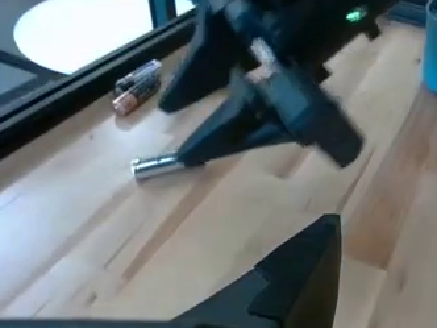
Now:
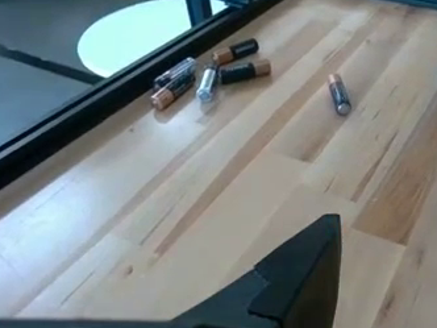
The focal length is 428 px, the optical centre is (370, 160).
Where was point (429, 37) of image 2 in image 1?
[401, 52]
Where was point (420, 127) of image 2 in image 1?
[396, 145]
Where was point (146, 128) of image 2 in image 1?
[107, 135]
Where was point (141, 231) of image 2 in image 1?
[105, 252]
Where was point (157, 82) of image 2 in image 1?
[119, 85]
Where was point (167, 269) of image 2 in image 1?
[136, 295]
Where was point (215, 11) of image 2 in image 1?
[180, 10]
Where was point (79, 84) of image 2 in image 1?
[10, 70]
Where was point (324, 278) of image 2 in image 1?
on the gripper
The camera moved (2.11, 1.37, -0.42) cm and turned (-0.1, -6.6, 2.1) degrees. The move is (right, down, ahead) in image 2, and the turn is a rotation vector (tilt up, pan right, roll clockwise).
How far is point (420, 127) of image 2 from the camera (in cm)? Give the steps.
Match in image 1: (396, 145)
Lens distortion: small
Corrected for the turn = (396, 145) rotated by (0.1, 6.6, -2.1) degrees = (445, 142)
Parallax in x = 445 - 420 = 25 px
Pixels from centre = 445 - 370 = 75 px
Depth = (focal length × move right - pixels from centre × move ahead) / parallax = (428 × 2.11 - 75 × (-0.42)) / 25 = (903.08 - (-31.5)) / 25 = 934.58 / 25 = 37.4 cm
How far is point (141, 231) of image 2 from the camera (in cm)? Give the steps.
Match in image 1: (105, 252)
Lens distortion: small
Corrected for the turn = (105, 252) rotated by (0.1, 6.6, -2.1) degrees = (172, 254)
Parallax in x = 172 - 141 = 31 px
Pixels from centre = 172 - 370 = -198 px
Depth = (focal length × move right - pixels from centre × move ahead) / parallax = (428 × 2.11 - (-198) × (-0.42)) / 31 = (903.08 - 83.16) / 31 = 819.92 / 31 = 26.4 cm
